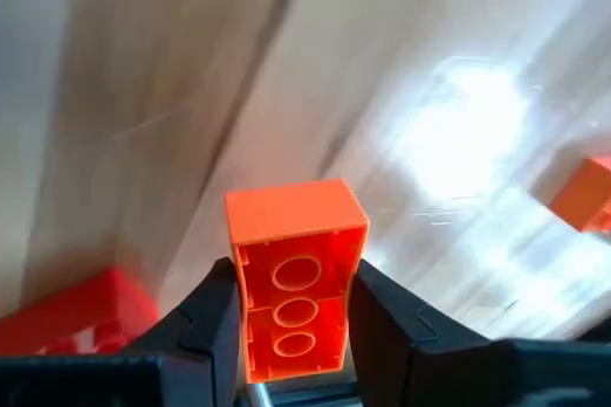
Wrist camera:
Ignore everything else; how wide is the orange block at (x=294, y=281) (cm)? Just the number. 2.8
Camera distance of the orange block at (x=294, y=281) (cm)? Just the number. 9.0
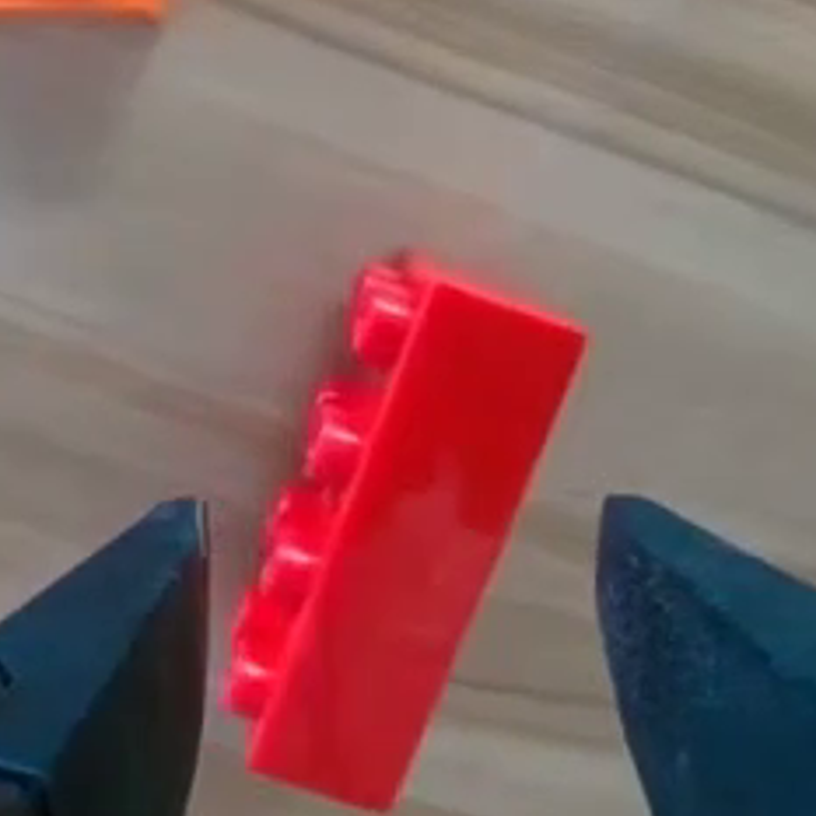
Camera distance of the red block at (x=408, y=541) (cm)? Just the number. 13.3
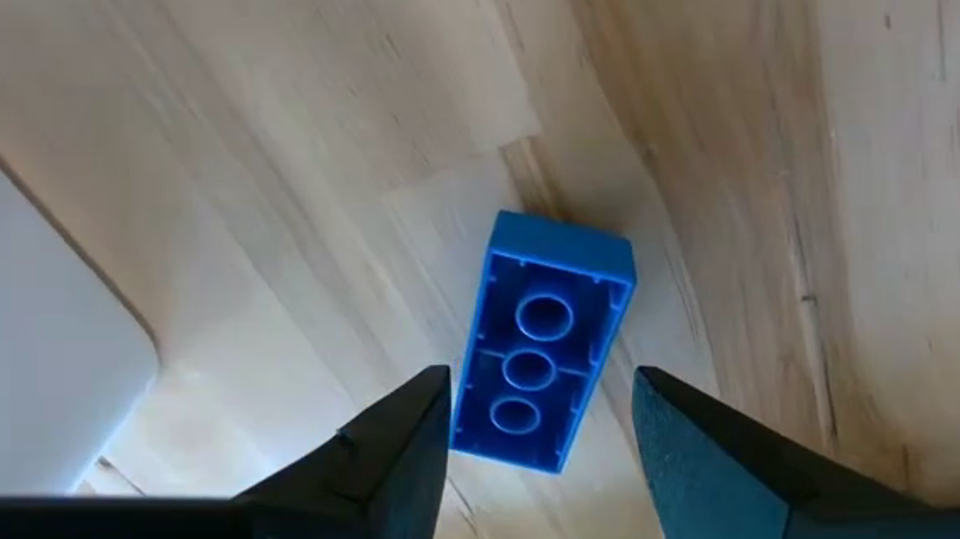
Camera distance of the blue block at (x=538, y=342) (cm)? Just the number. 12.9
